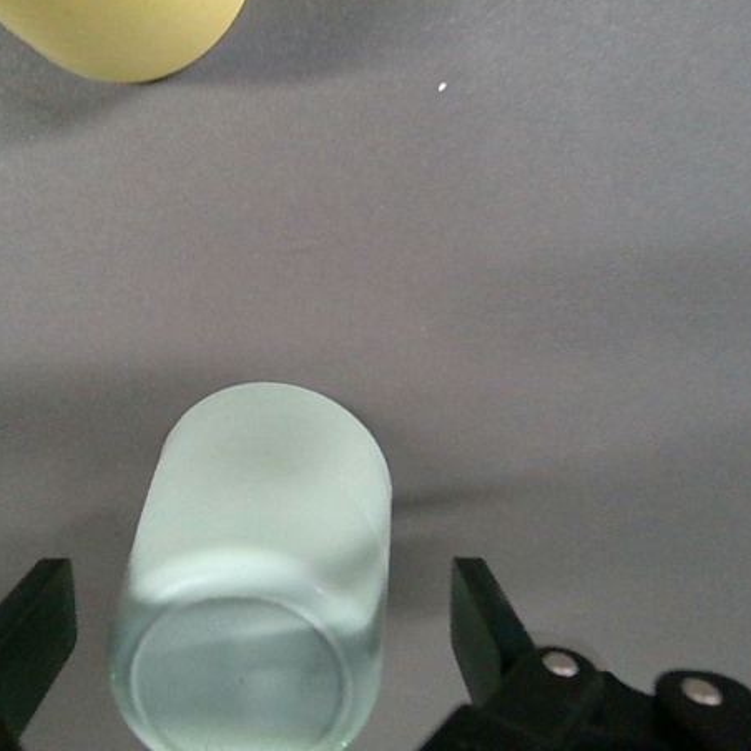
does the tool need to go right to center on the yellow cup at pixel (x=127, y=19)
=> no
